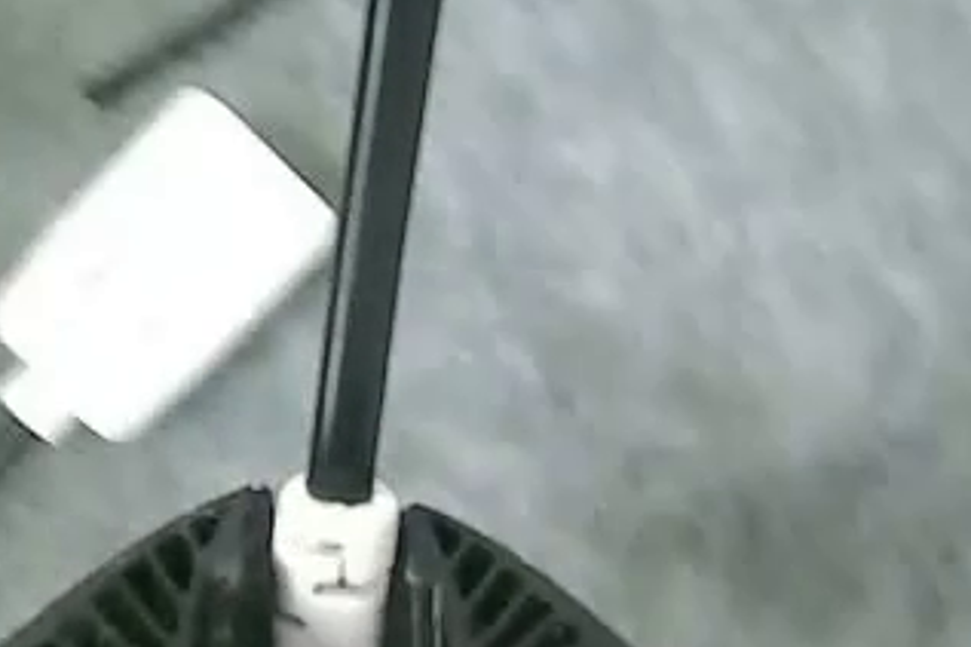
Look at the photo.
How far off is the white plug seen at (x=197, y=228) from whoever took this picture?

about 0.222 m

Teleop here, how wide is the white plug seen at (x=197, y=228) so I can set the jaws?

about 0.035 m

From end to end, how long is the white plug seen at (x=197, y=228)?

about 0.059 m

